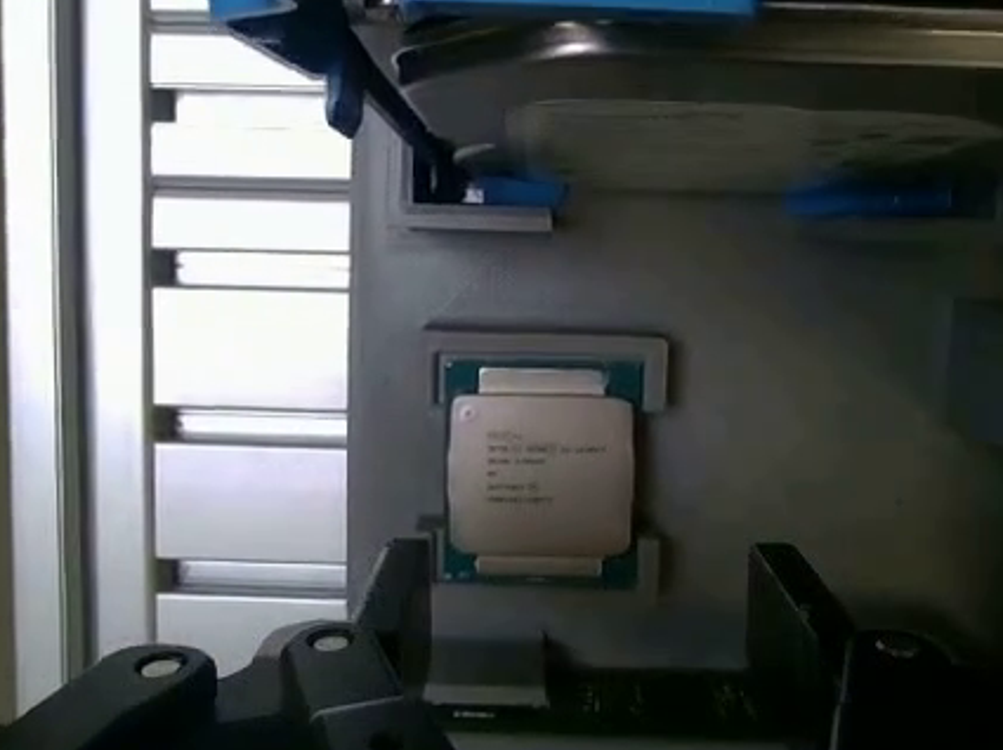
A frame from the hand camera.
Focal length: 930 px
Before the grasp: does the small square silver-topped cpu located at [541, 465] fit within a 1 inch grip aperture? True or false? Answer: False.
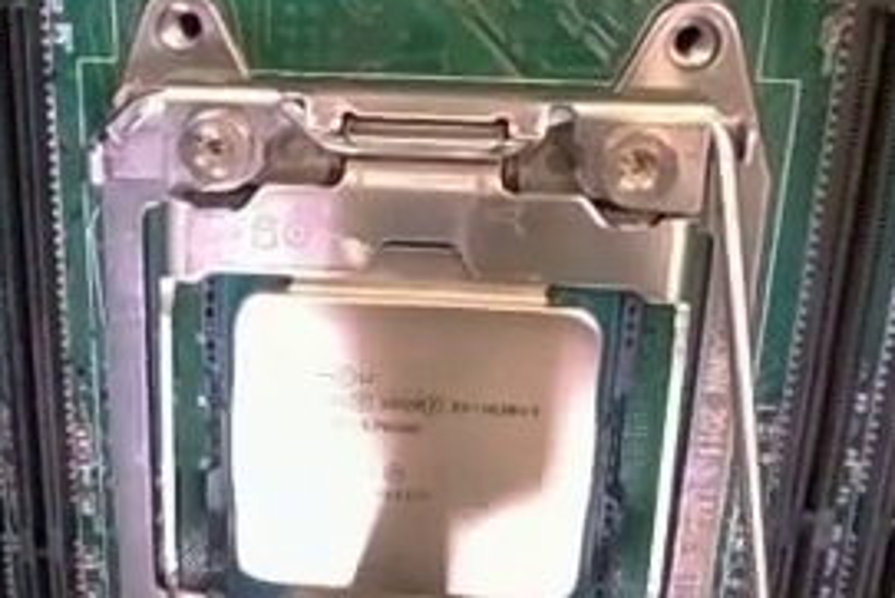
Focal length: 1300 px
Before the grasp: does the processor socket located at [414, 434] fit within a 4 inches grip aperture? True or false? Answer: True.
